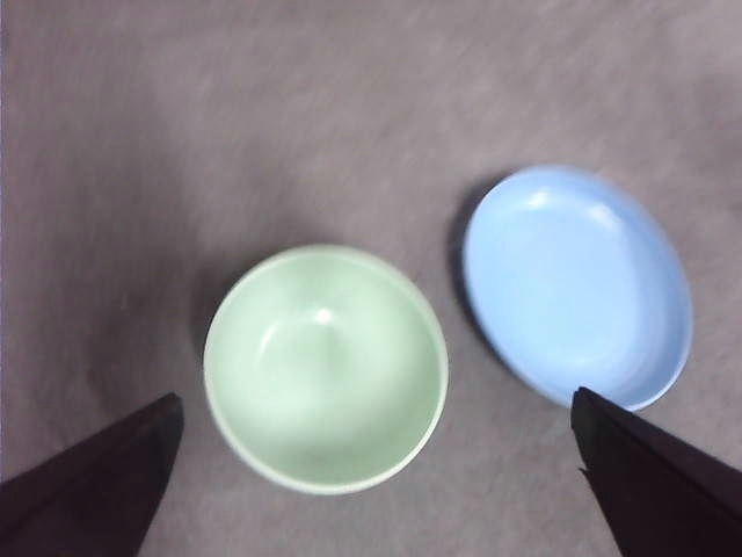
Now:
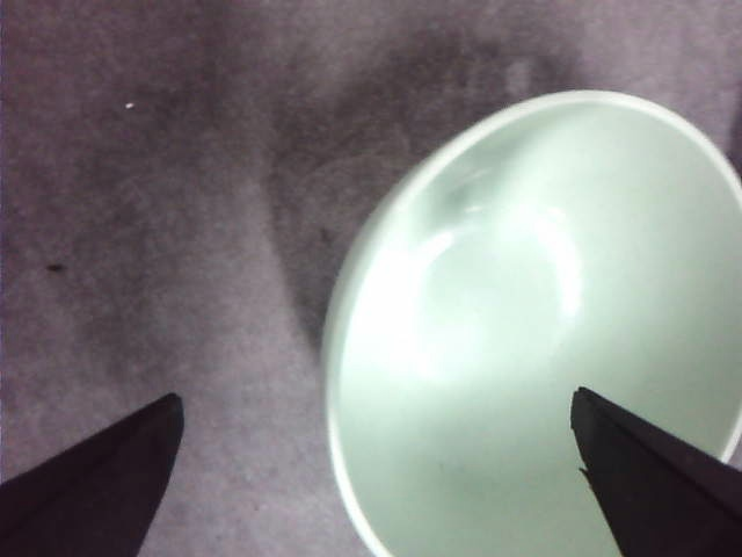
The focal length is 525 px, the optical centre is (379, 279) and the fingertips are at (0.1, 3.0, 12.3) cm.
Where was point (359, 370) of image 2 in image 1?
[242, 403]
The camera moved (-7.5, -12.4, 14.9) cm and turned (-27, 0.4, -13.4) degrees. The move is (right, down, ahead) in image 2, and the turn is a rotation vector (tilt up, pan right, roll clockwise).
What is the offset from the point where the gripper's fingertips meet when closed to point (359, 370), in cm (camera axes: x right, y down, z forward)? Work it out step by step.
Match in image 1: (242, 403)
Lens distortion: small
Without the rotation = (242, 403) rotated by (27, -0.4, 13.4) degrees = (240, 116)
Disparity in y = 116 − 370 = -254 px
Pixels from centre = 116 − 279 = -163 px
Depth = (focal length × move down − pixels from centre × move ahead) / disparity = (525 × (-12.4) − (-163) × 14.9) / (-254) = (-6510 − (-2428.7)) / (-254) = -4081.3 / (-254) = 16.1 cm
Right of the camera = (x − centre x) × depth / focal length = (359 − 379) × 16.1 / 525 = -0.6 cm
Down from the camera = (y − centre y) × depth / focal length = (370 − 279) × 16.1 / 525 = 2.8 cm
From the fingertips = (right, down, depth) − fingertips = (-0.6, 2.8, 16.1) − (0.1, 3.0, 12.3) = (-0.7, -0.2, 3.8) cm
Is that point where the fingertips would close? no
